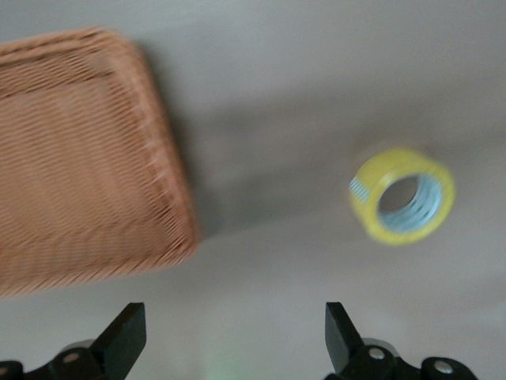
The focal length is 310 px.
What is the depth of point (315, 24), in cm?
31.4
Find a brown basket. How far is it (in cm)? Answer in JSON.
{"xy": [79, 158], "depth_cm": 34.8}
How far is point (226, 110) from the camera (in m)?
0.343
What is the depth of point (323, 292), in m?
0.465
